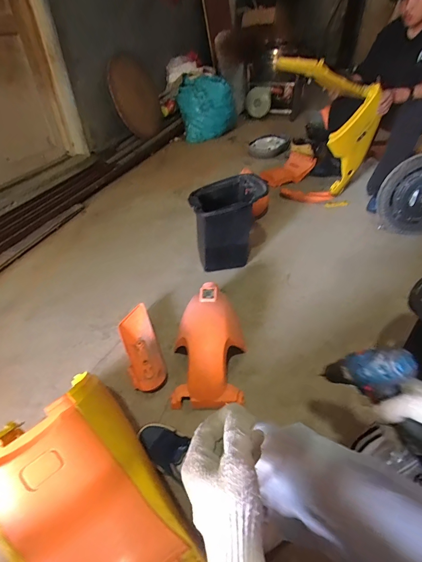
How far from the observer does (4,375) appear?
39.93 inches

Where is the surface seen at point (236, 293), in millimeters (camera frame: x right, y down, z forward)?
(104, 52, 1284)

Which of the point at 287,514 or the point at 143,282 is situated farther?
the point at 143,282

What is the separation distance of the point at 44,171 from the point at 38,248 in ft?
2.678

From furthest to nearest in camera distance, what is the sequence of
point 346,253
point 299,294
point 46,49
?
point 46,49 > point 346,253 > point 299,294

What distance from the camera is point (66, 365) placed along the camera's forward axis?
1.053 m

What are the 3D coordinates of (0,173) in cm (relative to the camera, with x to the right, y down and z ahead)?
(-126.3, -64.4, 189.0)

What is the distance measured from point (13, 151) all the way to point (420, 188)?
225.1 cm

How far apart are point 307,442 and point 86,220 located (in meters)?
1.686

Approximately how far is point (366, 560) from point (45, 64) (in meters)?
2.459

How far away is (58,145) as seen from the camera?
2.096 meters

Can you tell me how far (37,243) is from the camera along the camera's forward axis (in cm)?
154.2

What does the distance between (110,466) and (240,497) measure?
0.376 metres

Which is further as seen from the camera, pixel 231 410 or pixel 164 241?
pixel 164 241

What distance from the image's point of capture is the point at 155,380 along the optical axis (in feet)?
3.172

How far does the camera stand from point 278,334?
119.8 cm

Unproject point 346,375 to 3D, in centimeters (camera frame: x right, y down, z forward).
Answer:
(22.9, 16.1, 53.4)

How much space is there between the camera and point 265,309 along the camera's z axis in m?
1.249

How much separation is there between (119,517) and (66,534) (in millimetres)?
83

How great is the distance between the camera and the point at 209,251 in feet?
4.178

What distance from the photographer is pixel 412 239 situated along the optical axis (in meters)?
1.616

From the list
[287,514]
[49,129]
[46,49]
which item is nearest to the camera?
[287,514]

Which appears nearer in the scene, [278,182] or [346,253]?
[346,253]
